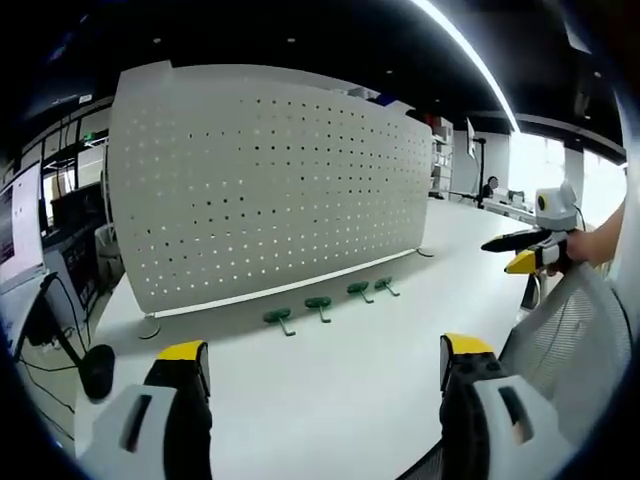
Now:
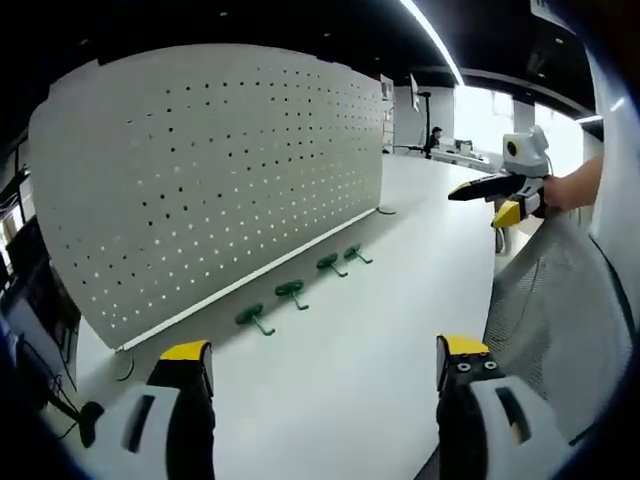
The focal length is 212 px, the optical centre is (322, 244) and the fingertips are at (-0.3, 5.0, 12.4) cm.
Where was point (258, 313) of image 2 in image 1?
[285, 317]
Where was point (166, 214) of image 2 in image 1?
[225, 216]
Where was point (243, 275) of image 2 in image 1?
[280, 284]
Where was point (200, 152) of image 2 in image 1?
[261, 172]
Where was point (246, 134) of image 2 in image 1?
[303, 163]
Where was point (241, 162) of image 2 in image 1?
[296, 187]
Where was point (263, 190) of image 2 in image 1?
[312, 214]
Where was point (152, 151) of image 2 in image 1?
[220, 162]
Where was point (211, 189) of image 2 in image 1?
[266, 204]
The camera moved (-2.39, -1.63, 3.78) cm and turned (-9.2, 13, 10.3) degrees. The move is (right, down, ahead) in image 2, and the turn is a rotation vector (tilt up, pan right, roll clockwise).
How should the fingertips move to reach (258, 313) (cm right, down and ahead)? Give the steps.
Same point in image 1: (285, 317)
Lens distortion: small
With the camera's turn undone = (285, 317) rotated by (9.2, -13, -10.3) degrees = (247, 294)
Shift in y = 294 − 313 = -19 px
Pixels from centre = 294 − 244 = 50 px
Depth = (focal length × move down − pixels from centre × move ahead) / shift = (212 × (-1.63) − 50 × 3.78) / (-19) = (-345.56 − 189) / (-19) = -534.56 / (-19) = 28.1 cm
Right of the camera ≈ -9.1 cm
Down from the camera ≈ 9.9 cm
Offset = (right, down, depth) − fingertips = (-9.1, 9.9, 28.1) − (-0.3, 5.0, 12.4) = (-8.8, 4.9, 15.7) cm
Between the fingers? no
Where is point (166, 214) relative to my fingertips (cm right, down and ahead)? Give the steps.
Same point in image 1: (225, 216)
Lens distortion: too large to triangulate
Depth by eye ≈ 21.0 cm
Right of the camera ≈ -19.5 cm
Down from the camera ≈ -3.7 cm
Offset = (right, down, depth) − fingertips = (-19.5, -3.7, 21.0) − (-0.3, 5.0, 12.4) = (-19.2, -8.7, 8.6) cm
Between the fingers? no
